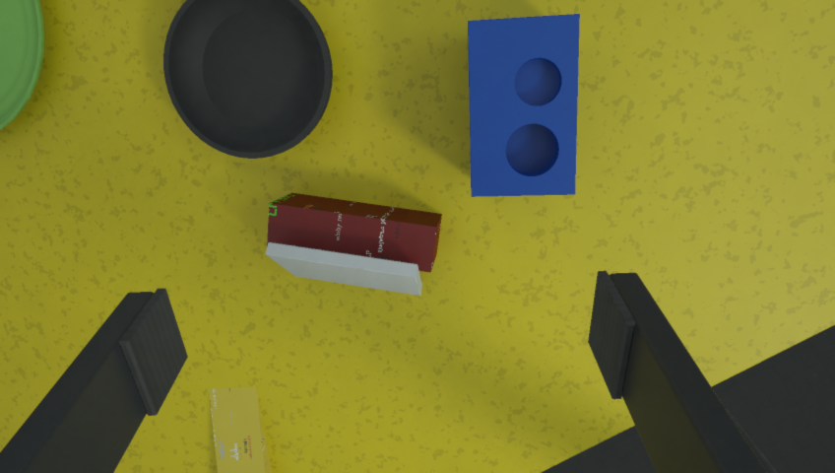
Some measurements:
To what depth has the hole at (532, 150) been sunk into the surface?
0.8 inches.
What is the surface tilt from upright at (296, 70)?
90 degrees.
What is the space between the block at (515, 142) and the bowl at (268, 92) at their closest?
3.9 inches.
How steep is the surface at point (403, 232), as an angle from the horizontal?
0 degrees.
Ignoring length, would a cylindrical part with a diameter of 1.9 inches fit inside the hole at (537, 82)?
No.
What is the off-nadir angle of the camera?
15 degrees.
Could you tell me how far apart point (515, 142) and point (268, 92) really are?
7.8 inches.
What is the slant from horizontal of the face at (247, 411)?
10 degrees.
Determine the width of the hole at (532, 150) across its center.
1.3 inches.
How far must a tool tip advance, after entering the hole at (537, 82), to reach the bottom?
0.5 inches.
